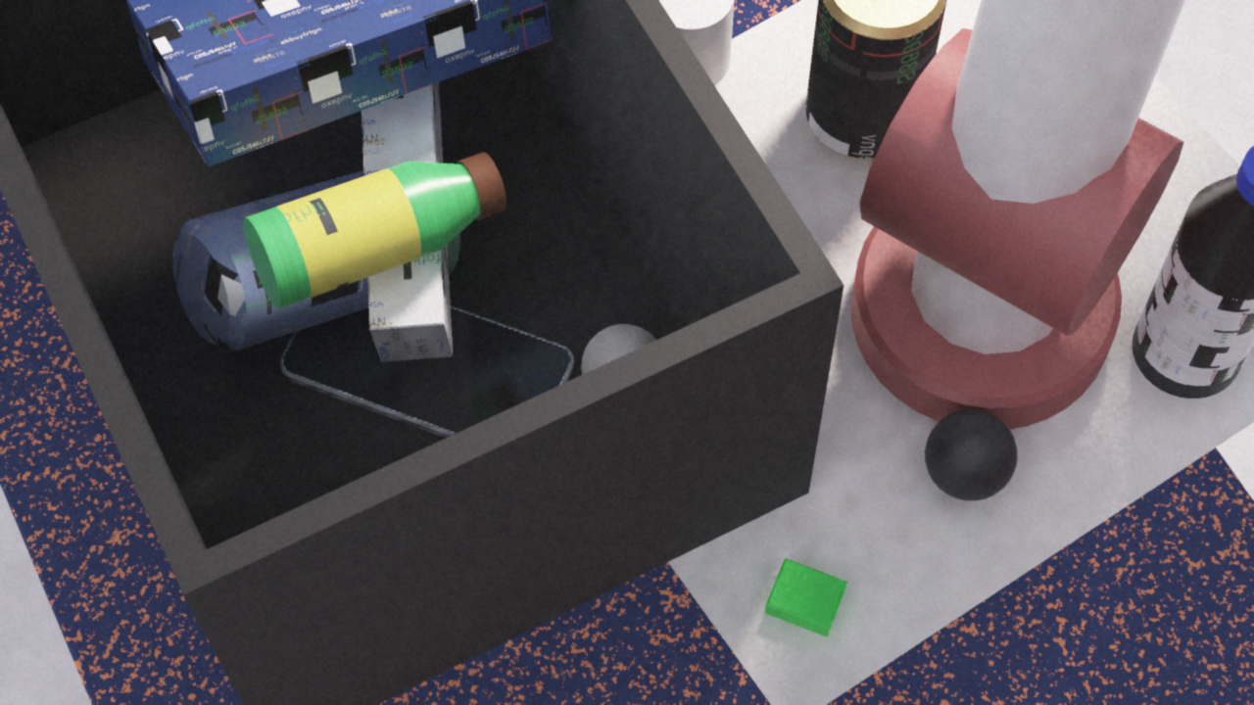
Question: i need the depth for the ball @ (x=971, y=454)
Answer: 105.6 centimetres

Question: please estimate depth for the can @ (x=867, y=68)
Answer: 110.7 centimetres

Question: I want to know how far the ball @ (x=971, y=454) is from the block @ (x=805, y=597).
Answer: 10.8 centimetres

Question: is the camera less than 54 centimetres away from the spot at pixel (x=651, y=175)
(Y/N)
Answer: N

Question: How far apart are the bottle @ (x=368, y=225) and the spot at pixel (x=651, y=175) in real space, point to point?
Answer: 15.3 centimetres

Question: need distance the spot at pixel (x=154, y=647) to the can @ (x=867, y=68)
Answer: 46.7 centimetres

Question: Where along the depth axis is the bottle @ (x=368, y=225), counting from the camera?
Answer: 98.7 centimetres

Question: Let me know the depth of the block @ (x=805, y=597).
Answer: 105.5 centimetres

